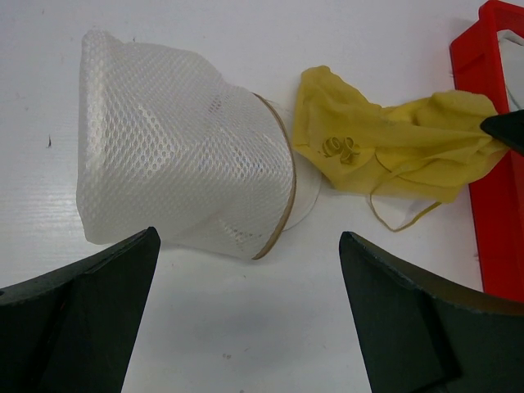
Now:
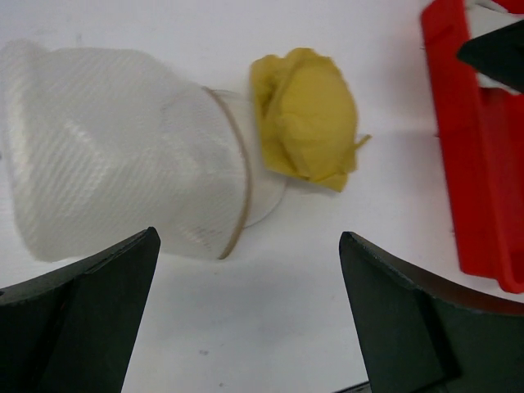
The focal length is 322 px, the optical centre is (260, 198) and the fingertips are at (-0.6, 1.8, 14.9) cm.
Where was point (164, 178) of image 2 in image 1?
[219, 167]
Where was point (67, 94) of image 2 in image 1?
[138, 81]
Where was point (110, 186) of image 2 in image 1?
[172, 169]
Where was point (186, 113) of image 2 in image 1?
[239, 111]
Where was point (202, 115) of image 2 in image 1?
[254, 115]
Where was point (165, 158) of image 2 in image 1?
[221, 149]
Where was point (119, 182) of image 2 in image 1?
[180, 166]
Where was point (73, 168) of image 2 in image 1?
[140, 148]
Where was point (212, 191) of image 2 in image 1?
[260, 186]
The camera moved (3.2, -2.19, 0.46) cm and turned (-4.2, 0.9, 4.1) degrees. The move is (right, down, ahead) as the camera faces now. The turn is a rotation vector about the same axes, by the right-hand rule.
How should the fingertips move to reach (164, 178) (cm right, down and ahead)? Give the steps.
In image 1: (219, 167)
Lens distortion: small
Corrected for the turn = (219, 167) rotated by (4.2, -0.9, -4.1) degrees = (210, 146)
Parallax in x = 210 − 164 = 46 px
Pixels from centre = 210 − 260 = -50 px
Depth = (focal length × move right − pixels from centre × move ahead) ÷ parallax = (322 × 3.2 − (-50) × 0.46) ÷ 46 = (1030.4 − (-23)) ÷ 46 = 1053.4 ÷ 46 = 22.9 cm
Right of the camera = (x − centre x) × depth ÷ focal length = (164 − 260) × 22.9 ÷ 322 = -6.8 cm
Down from the camera = (y − centre y) × depth ÷ focal length = (178 − 198) × 22.9 ÷ 322 = -1.4 cm
From the fingertips = (right, down, depth) − fingertips = (-6.8, -1.4, 22.9) − (-0.6, 1.8, 14.9) = (-6.2, -3.2, 8.0) cm
Would the fingertips close on that exact spot? no
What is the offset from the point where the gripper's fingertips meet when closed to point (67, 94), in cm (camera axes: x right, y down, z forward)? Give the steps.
In image 1: (138, 81)
Lens distortion: small
Corrected for the turn = (138, 81) rotated by (4.2, -0.9, -4.1) degrees = (119, 62)
Parallax in x = 119 − 67 = 52 px
Pixels from centre = 119 − 260 = -141 px
Depth = (focal length × move right − pixels from centre × move ahead) ÷ parallax = (322 × 3.2 − (-141) × 0.46) ÷ 52 = (1030.4 − (-64.86)) ÷ 52 = 1095.26 ÷ 52 = 21.1 cm
Right of the camera ≈ -12.9 cm
Down from the camera ≈ -6.9 cm
From the fingertips = (right, down, depth) − fingertips = (-12.9, -6.9, 21.1) − (-0.6, 1.8, 14.9) = (-12.3, -8.7, 6.2) cm
Would the fingertips close on that exact spot? no
